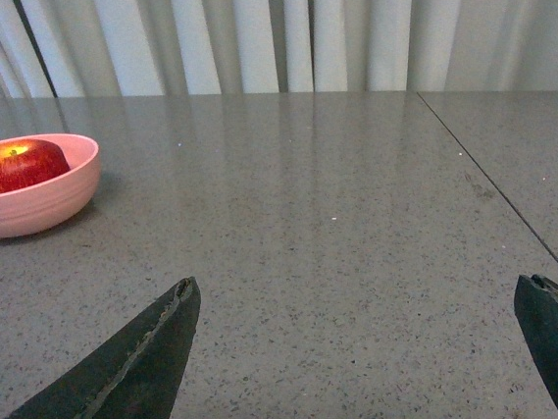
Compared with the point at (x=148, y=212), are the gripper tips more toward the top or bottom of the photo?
Bottom
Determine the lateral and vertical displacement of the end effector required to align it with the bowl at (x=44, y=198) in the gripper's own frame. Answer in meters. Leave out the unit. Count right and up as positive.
-0.224, -0.086
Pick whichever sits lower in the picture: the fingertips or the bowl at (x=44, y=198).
The fingertips
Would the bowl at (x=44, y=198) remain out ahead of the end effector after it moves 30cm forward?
No
